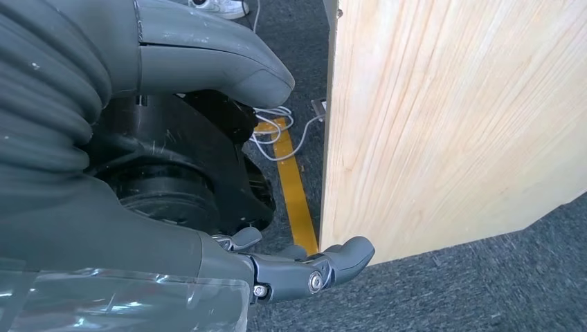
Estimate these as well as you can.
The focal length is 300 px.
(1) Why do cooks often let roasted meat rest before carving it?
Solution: Resting helps the meat hold on to its juices, so less runs out when it is cut.
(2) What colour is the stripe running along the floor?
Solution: The stripe on the floor is yellow.
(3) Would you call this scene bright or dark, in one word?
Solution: Bright
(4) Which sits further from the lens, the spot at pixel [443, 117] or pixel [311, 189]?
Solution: Pixel [311, 189].
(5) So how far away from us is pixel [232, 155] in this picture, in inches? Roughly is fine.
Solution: 16 inches.
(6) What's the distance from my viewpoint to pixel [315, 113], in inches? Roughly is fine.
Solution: 44 inches.
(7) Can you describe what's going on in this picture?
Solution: A grey robotic hand reaches in from the left, next to a pale wooden panel with visible grain. Below them is a dark, speckled floor with a yellow stripe and a loosely coiled light-coloured cable. Part of a white shoe shows near the top edge.
